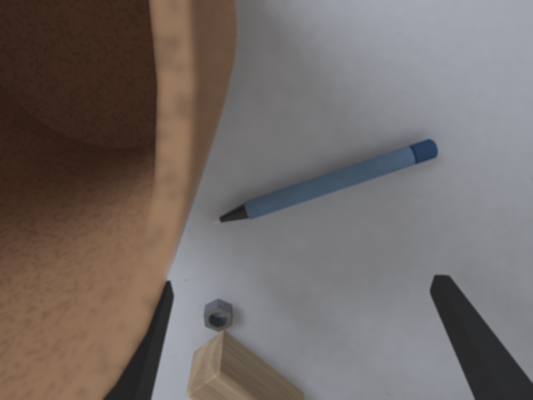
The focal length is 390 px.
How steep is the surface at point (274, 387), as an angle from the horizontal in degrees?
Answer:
90°
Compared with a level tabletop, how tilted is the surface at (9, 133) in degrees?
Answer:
88°
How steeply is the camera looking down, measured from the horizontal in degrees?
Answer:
66°
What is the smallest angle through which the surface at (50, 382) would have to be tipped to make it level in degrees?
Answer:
90°
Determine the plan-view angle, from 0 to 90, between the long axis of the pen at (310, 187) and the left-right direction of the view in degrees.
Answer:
20°
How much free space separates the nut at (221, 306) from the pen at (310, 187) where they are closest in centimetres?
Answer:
4.2 centimetres
